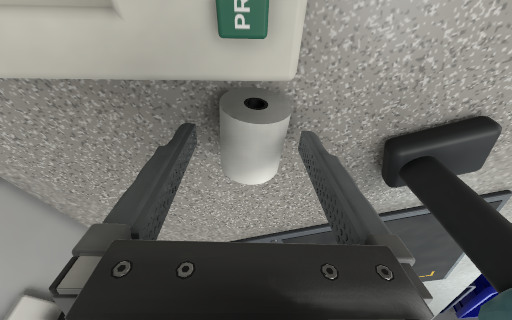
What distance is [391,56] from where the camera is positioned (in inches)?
6.10

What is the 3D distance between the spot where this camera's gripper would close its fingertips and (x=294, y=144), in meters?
0.060

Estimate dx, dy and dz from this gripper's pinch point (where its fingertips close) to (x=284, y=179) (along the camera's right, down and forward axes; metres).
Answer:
(0.037, 0.040, 0.076)

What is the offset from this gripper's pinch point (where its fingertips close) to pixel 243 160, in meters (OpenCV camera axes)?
(-0.003, 0.018, -0.013)

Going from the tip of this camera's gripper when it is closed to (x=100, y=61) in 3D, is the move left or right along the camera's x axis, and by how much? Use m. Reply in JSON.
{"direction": "left", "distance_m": 0.051}

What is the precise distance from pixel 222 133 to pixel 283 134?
43 millimetres

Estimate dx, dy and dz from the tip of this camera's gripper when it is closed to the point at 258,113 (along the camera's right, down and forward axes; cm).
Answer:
(0.7, -1.3, -2.6)

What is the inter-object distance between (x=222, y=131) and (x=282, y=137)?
0.042 meters

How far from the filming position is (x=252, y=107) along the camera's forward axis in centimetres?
14.6

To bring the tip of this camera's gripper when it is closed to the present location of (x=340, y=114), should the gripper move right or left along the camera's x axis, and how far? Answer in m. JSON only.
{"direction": "right", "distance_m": 0.078}

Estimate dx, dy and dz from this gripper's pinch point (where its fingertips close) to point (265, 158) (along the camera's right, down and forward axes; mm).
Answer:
(12, 17, -13)

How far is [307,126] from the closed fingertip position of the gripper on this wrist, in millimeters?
60

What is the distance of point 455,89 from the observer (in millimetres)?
174

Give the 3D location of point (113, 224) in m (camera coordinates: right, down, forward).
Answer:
(-0.048, 0.022, 0.073)

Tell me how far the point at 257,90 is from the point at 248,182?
0.232 ft

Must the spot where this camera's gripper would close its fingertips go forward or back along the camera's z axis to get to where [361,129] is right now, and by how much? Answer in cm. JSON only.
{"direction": "forward", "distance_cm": 3.1}

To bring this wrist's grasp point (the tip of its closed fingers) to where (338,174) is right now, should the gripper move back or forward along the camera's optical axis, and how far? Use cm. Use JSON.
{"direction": "back", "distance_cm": 5.2}

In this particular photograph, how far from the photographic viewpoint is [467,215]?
150 millimetres

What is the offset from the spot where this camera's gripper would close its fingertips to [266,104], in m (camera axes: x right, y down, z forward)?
(0.013, -0.021, -0.017)

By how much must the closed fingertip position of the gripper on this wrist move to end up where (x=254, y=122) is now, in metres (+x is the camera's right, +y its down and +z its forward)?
(0.005, -0.005, -0.034)
